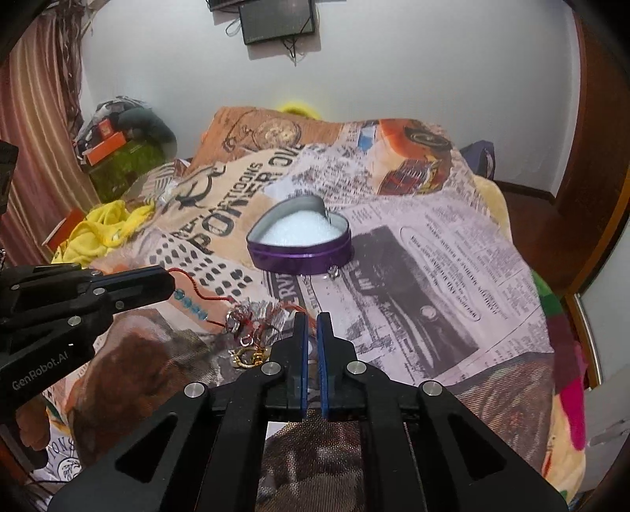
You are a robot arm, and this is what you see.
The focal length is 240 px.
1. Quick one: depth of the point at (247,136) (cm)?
57.1cm
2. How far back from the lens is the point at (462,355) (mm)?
137mm
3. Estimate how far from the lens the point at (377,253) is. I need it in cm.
23.5cm
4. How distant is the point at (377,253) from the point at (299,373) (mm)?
177mm
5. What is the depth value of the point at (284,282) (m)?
0.224m
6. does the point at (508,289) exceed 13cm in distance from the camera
yes
